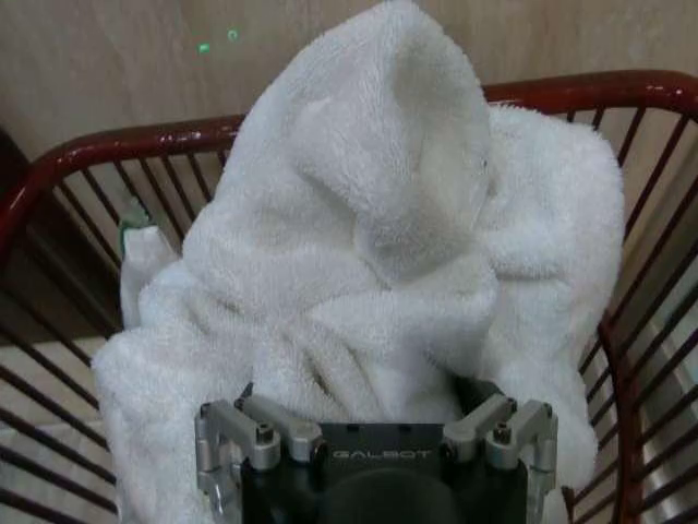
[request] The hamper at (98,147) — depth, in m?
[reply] The hamper at (98,147) sits about 0.222 m away.
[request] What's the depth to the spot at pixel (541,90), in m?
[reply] About 0.201 m from the camera.
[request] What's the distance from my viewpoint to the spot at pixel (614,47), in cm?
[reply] I'd say 24.1 cm.
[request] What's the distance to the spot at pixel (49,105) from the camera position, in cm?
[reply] Roughly 25.7 cm from the viewpoint.
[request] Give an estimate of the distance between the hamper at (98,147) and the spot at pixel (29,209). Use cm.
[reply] The distance is about 4.8 cm.
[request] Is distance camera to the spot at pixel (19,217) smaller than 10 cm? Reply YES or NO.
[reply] NO
